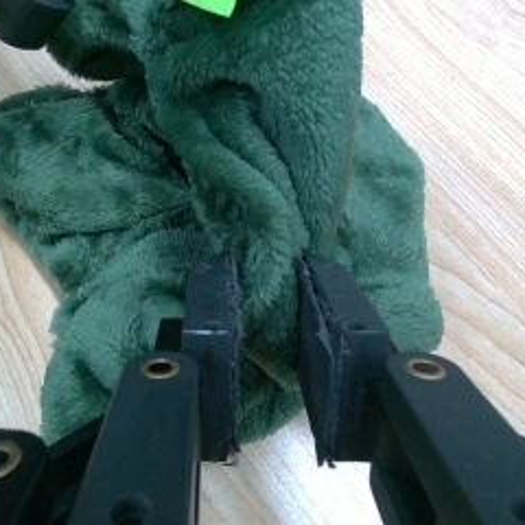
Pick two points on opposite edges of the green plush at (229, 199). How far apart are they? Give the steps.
Actual size ≈ 12.0 cm
Edge pixels: (40, 258), (406, 146)
Size in pixels = √((406 − 40)² + (258 − 146)²) = 383 px
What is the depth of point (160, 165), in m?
0.159
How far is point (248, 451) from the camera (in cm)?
14.3
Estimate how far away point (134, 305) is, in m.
0.127
